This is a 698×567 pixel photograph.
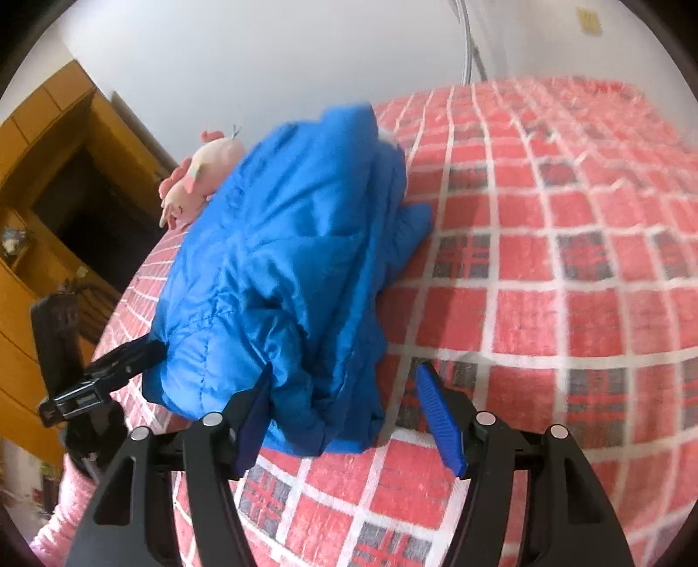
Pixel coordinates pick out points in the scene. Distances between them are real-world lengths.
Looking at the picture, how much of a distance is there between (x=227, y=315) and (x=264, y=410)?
0.059m

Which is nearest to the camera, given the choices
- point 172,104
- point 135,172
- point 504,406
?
point 504,406

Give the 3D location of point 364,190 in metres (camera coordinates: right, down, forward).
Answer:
(0.009, -0.060, 0.145)

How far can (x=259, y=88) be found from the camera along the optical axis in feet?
2.794

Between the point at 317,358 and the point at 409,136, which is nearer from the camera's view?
the point at 317,358

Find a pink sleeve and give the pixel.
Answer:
(66, 515)

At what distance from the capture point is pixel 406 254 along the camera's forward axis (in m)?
0.185

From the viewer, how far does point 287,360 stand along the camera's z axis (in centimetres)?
10.8

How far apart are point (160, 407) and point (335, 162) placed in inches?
12.13

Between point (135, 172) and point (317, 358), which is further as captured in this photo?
point (135, 172)

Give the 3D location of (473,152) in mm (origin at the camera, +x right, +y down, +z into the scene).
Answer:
(135, -156, 240)

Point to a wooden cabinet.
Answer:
(45,182)

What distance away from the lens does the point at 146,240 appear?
1972mm

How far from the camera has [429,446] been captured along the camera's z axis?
4.74 inches

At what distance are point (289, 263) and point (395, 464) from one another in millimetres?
118

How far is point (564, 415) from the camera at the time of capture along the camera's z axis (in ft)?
0.305

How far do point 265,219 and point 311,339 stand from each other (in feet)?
0.241

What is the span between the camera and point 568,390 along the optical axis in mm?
99

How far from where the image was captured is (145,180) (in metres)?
1.386
